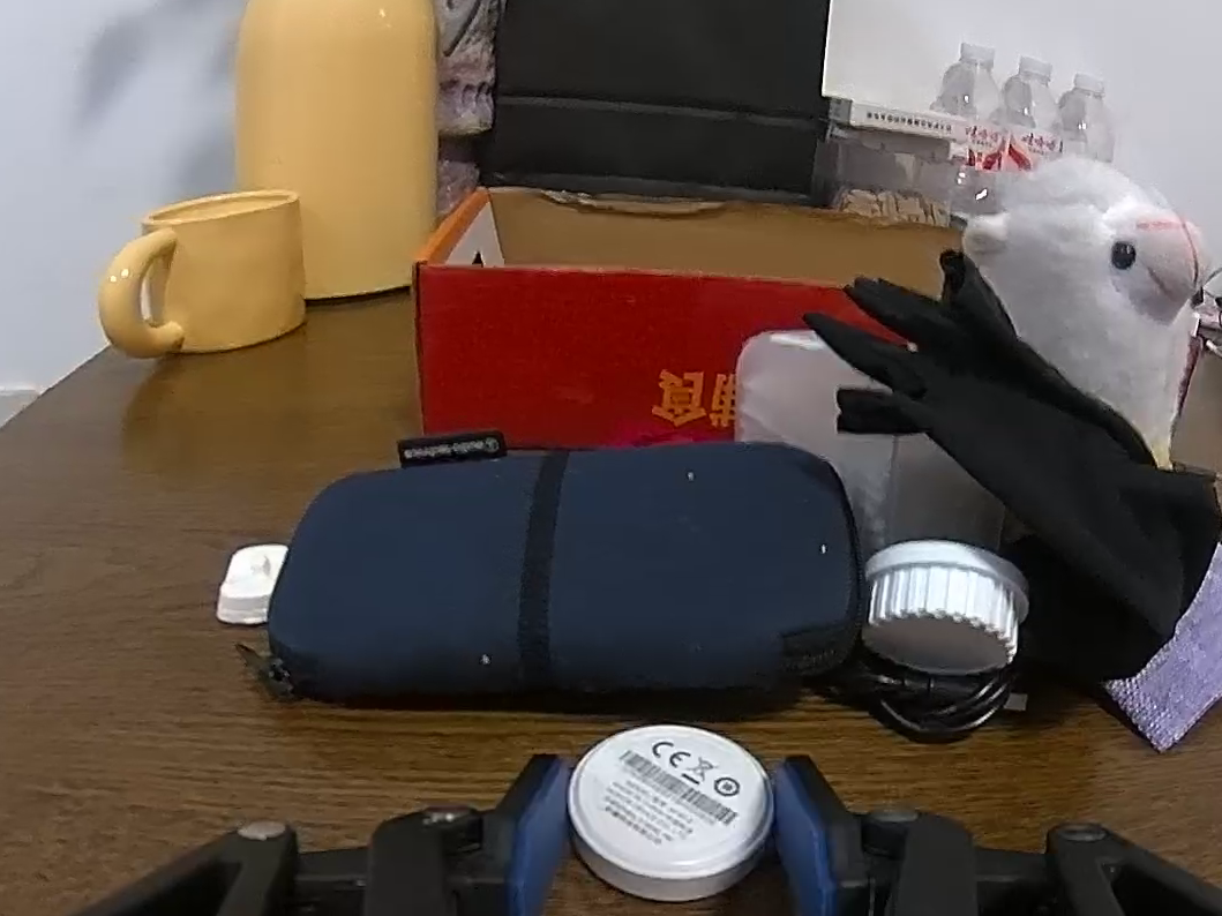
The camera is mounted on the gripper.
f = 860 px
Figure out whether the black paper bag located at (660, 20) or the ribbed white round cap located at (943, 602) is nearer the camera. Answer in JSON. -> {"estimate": "ribbed white round cap"}
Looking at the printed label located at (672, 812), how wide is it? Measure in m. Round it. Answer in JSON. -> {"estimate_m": 0.02}
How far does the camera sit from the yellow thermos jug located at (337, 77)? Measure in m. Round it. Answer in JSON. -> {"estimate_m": 0.42}
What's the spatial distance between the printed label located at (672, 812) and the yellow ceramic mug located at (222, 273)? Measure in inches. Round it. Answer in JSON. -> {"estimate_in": 15}
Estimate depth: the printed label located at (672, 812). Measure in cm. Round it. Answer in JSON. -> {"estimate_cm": 14}
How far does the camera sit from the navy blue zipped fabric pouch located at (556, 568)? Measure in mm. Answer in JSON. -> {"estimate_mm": 184}
